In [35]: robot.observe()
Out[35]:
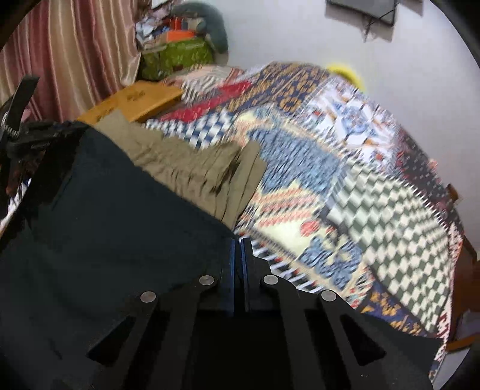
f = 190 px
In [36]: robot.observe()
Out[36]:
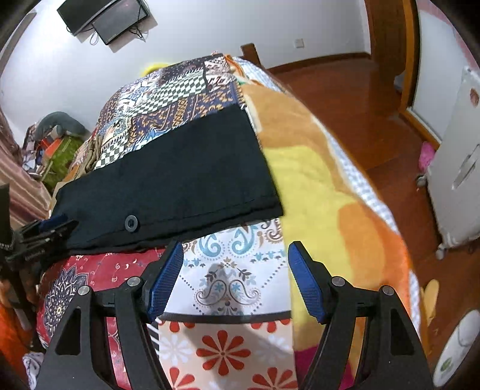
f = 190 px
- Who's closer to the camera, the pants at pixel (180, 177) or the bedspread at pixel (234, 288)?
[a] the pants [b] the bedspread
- b
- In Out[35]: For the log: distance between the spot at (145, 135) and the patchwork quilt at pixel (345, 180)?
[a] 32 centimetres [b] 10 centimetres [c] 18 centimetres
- a
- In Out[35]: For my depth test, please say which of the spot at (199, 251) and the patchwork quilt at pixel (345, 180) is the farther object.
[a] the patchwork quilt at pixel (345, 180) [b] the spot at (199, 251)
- a
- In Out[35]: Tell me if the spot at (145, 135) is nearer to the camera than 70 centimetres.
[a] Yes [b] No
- a
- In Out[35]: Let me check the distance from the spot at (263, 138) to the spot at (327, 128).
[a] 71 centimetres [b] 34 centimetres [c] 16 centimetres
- c
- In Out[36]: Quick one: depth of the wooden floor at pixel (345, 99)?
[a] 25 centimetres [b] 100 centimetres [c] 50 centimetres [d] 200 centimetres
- b
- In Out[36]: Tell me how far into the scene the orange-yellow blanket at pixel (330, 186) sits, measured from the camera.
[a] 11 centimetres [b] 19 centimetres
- b
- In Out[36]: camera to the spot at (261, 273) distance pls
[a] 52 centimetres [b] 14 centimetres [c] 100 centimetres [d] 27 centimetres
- b
